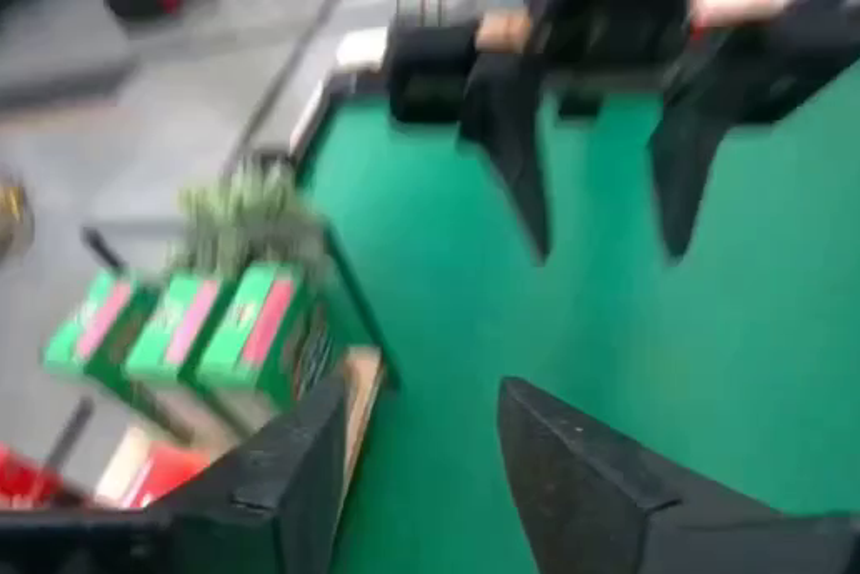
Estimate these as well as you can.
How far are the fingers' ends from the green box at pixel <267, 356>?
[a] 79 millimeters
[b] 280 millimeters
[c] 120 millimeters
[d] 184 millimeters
[d]
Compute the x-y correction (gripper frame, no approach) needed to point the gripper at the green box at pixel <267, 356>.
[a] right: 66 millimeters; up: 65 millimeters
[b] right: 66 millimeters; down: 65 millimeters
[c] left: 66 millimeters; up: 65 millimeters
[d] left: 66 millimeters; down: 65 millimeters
[d]
